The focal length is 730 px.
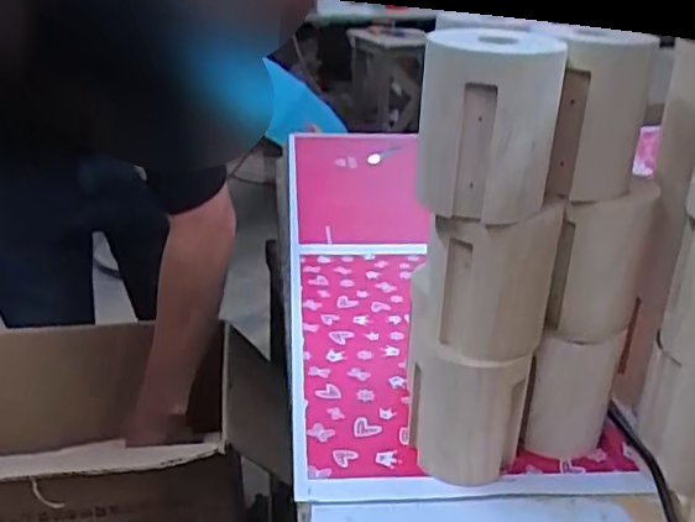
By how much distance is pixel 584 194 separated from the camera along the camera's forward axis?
1.607ft

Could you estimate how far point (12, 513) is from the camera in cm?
73.0

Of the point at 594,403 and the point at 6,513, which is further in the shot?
the point at 6,513

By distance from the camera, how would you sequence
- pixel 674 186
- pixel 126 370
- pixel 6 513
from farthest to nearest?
pixel 126 370
pixel 6 513
pixel 674 186

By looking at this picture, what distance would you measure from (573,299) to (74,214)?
0.870 m

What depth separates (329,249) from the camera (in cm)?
89.3

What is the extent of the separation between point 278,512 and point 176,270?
538 mm

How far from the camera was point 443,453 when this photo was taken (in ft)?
1.773

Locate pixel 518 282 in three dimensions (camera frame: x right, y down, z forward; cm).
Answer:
(11.0, 1.4, 47.2)

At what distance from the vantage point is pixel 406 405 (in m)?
0.598

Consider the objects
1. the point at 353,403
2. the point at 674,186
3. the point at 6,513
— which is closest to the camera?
the point at 674,186

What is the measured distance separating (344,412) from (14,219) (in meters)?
0.768

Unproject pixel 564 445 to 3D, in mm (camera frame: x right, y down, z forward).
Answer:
(163, 139, 552)

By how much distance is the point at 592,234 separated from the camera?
0.504 meters

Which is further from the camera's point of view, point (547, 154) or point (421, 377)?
point (421, 377)

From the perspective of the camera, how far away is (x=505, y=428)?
0.517 meters

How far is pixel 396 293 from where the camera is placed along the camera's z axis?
0.802m

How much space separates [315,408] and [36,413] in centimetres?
47.4

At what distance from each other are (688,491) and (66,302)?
0.948 m

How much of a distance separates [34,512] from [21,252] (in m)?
0.514

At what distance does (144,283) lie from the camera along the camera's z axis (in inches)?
41.74

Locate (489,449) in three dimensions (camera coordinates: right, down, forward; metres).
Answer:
(0.101, 0.135, 0.524)
